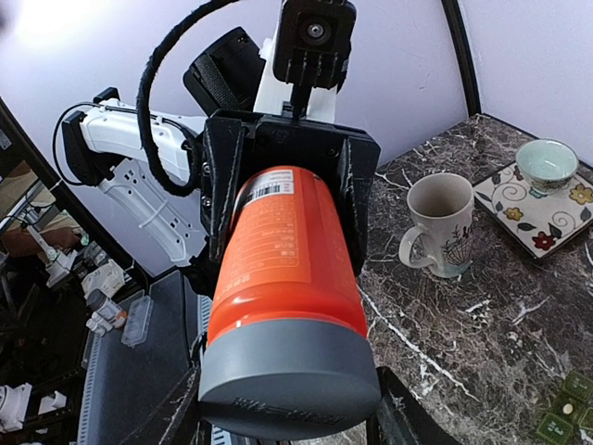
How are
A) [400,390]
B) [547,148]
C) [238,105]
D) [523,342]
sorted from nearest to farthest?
[400,390], [238,105], [523,342], [547,148]

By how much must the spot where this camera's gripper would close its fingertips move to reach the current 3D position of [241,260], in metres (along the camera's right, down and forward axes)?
(-0.015, -0.040, 0.002)

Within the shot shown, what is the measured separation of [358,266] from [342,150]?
0.224 ft

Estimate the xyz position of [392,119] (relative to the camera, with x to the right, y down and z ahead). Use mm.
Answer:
(254, -253, 717)

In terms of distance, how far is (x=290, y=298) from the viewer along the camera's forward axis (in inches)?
3.17

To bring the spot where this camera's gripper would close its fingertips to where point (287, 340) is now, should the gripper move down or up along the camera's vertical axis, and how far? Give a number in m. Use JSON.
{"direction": "up", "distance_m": 0.024}

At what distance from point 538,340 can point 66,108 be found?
90.8cm

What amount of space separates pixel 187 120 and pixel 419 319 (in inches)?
15.74

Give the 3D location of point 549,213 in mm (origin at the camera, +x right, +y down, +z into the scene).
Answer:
(437, -16, 404)

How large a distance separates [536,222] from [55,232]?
5.256 feet

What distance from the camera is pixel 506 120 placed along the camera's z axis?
650mm

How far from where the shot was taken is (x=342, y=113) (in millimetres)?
681

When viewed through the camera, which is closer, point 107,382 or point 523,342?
point 523,342

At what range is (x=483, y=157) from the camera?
0.59m

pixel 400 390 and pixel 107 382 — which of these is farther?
pixel 107 382

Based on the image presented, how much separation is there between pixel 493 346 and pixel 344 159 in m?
0.35

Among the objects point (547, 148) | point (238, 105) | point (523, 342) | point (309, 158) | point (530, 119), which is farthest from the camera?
point (530, 119)

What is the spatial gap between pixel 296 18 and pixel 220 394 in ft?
0.50

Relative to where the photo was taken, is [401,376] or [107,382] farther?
[107,382]

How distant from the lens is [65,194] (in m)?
0.60

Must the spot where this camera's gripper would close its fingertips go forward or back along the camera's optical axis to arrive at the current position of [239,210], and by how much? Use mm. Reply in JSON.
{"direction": "forward", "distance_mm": 36}

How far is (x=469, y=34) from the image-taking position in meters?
0.60

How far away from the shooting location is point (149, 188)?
45.0 cm

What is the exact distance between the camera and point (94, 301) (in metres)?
0.66

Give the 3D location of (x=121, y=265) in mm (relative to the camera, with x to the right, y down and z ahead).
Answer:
(-423, 108, 729)

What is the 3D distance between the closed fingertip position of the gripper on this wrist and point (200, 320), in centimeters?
56.0

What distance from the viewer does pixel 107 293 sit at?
81.8 cm
